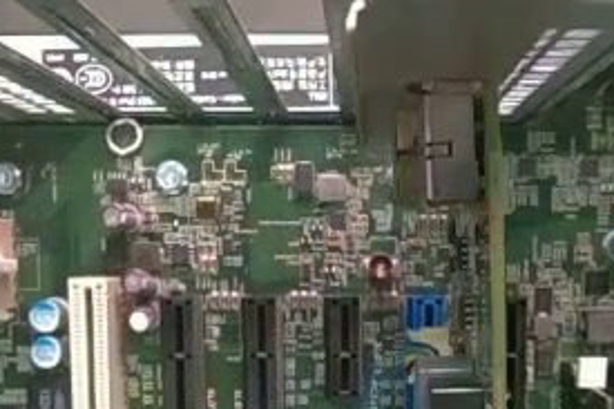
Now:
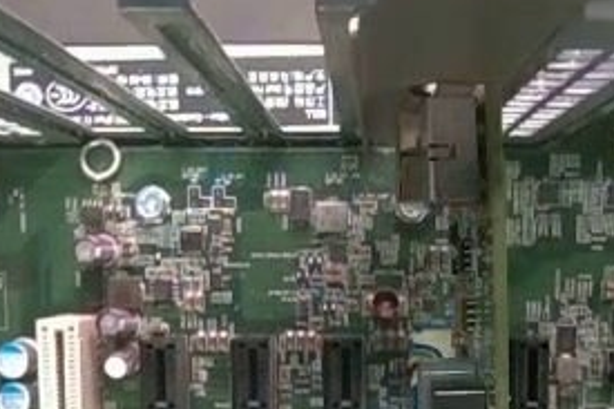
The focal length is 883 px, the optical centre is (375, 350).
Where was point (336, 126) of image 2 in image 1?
[335, 106]
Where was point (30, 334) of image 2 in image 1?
[61, 292]
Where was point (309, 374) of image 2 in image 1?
[311, 330]
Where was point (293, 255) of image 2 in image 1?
[297, 223]
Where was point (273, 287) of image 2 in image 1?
[279, 251]
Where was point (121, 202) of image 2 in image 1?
[143, 175]
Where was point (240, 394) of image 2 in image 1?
[249, 346]
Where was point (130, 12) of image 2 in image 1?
out of view
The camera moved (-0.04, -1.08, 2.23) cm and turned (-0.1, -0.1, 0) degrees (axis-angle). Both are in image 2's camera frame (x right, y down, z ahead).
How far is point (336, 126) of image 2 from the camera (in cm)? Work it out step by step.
Match in image 1: (335, 106)
Lens distortion: small
With the camera's turn undone = (335, 106) rotated by (0.1, 0.1, 0) degrees = (337, 104)
Shift in y = 104 - 126 = -22 px
Pixels from centre = 104 - 350 = -246 px
Depth = (focal length * move down - pixels from centre * move ahead) / shift = (883 * (-1.08) - (-246) * 2.23) / (-22) = (-953.64 - (-548.58)) / (-22) = -405.06 / (-22) = 18.4 cm
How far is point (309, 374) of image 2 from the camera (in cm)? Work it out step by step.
Match in image 1: (311, 330)
Lens distortion: small
With the camera's turn undone = (311, 330) rotated by (0.1, 0.1, 0) degrees = (313, 328)
Shift in y = 328 - 374 = -46 px
Pixels from centre = 328 - 350 = -22 px
Depth = (focal length * move down - pixels from centre * move ahead) / shift = (883 * (-1.08) - (-22) * 2.23) / (-46) = (-953.64 - (-49.06)) / (-46) = -904.58 / (-46) = 19.7 cm
